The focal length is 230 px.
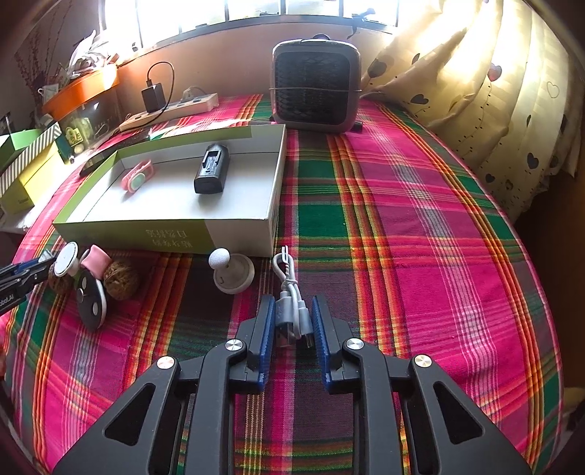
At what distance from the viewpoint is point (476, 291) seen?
0.415 ft

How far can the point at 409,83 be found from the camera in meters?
0.34

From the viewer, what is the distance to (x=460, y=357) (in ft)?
0.32

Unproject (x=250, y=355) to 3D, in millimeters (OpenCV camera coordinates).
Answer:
(-15, 41, 75)

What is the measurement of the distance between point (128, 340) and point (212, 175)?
14.9 centimetres

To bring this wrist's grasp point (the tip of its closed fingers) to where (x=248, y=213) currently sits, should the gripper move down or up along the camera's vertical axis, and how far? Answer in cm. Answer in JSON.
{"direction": "up", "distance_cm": 6.2}

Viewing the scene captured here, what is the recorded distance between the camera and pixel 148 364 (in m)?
0.10

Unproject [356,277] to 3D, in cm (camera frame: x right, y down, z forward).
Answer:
(4.3, 2.1, 14.1)

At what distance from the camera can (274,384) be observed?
3.98 inches

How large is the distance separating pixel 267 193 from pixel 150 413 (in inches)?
7.05

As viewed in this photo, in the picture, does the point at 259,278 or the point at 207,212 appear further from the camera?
the point at 207,212

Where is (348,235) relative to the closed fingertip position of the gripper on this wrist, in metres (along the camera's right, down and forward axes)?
(0.042, -0.044, 0.034)

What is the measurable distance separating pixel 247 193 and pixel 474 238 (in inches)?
8.52

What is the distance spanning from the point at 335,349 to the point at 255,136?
0.22m

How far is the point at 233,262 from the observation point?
0.428ft

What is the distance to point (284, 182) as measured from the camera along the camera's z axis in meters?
0.20

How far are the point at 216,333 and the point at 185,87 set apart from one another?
25.47 inches

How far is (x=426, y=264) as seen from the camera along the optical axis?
5.68 inches

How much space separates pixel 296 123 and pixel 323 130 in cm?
3.7

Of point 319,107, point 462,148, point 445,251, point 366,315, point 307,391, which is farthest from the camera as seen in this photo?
point 462,148

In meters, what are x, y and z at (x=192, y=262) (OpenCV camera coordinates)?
(-0.071, 0.012, 0.151)

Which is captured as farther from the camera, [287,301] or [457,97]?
[457,97]

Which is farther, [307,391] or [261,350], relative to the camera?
[307,391]

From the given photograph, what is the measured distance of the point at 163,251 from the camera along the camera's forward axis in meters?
0.16

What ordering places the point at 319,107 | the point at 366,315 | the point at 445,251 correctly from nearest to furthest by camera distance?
the point at 366,315
the point at 445,251
the point at 319,107

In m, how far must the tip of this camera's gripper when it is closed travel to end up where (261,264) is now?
0.04

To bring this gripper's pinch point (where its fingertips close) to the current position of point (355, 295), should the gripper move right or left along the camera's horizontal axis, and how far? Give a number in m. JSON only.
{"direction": "right", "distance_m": 0.039}
